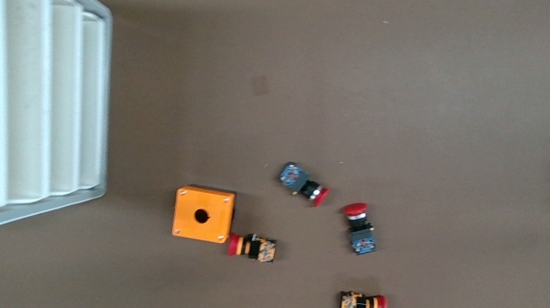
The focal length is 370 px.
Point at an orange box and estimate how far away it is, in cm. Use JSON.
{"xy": [204, 210], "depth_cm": 55.2}
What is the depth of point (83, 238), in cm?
61.2
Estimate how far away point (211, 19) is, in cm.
56.2
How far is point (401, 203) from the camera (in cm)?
60.8
